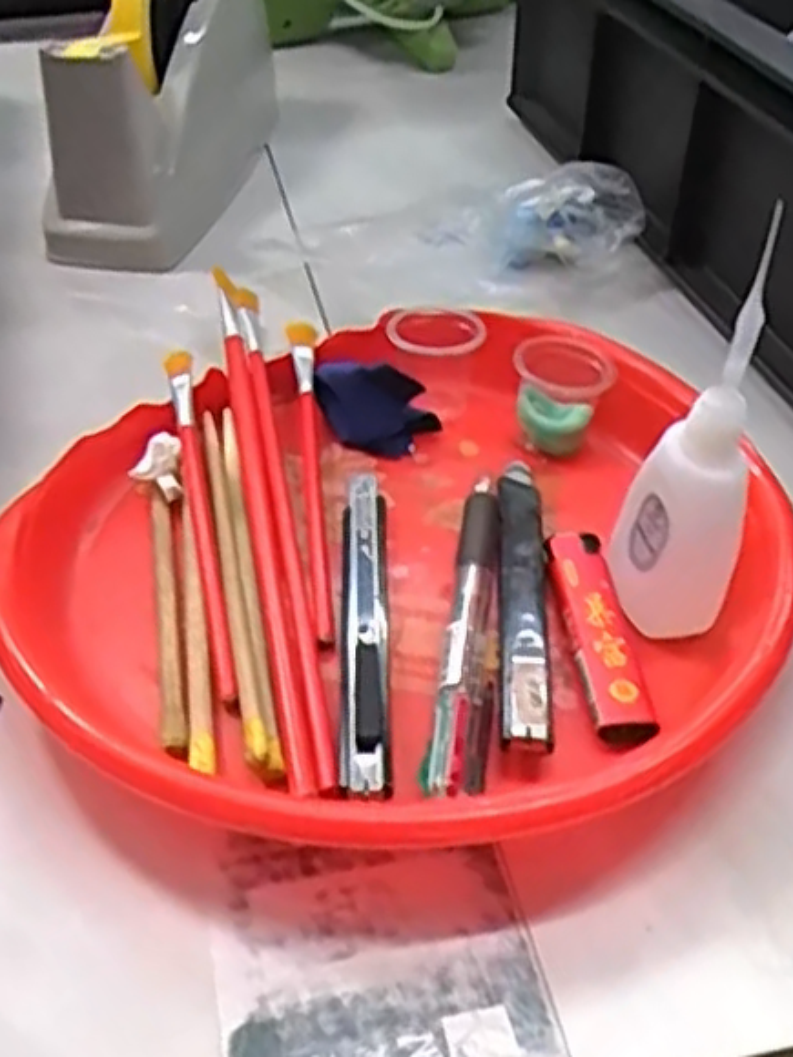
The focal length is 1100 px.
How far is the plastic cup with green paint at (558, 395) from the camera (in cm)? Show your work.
Edge pixels: (564, 335), (564, 456)
Actual span across the view ≈ 4.6 cm
Apparent span = 456 - 335 = 121 px
Distance from the camera = focal length * actual span / apparent span = 1100 * 4.6 / 121 = 41.8 cm
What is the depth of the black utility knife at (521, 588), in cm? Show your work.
Edge pixels: (523, 464), (526, 745)
Actual span across the view ≈ 9.1 cm
Apparent span = sqrt((526 - 523)^2 + (745 - 464)^2) = 281 px
Distance from the camera = focal length * actual span / apparent span = 1100 * 9.1 / 281 = 35.6 cm
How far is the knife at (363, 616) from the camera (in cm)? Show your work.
Edge pixels: (365, 472), (365, 798)
Actual span across the view ≈ 10.4 cm
Apparent span = 798 - 472 = 326 px
Distance from the camera = focal length * actual span / apparent span = 1100 * 10.4 / 326 = 35.1 cm
